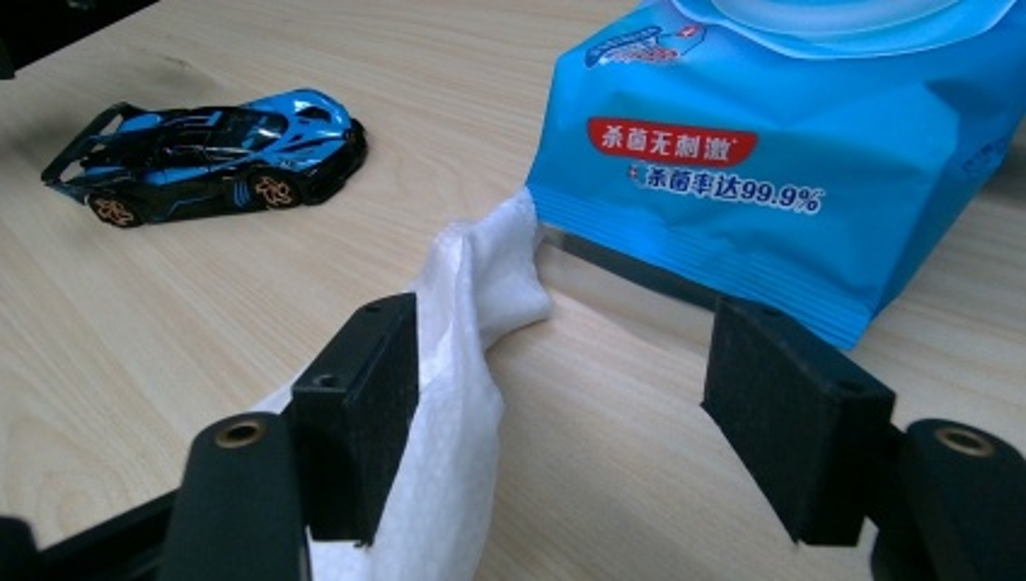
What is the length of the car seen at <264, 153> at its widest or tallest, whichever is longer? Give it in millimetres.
158
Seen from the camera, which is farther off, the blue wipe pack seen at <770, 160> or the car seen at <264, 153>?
car
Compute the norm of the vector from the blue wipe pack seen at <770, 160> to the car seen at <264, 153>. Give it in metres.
0.213
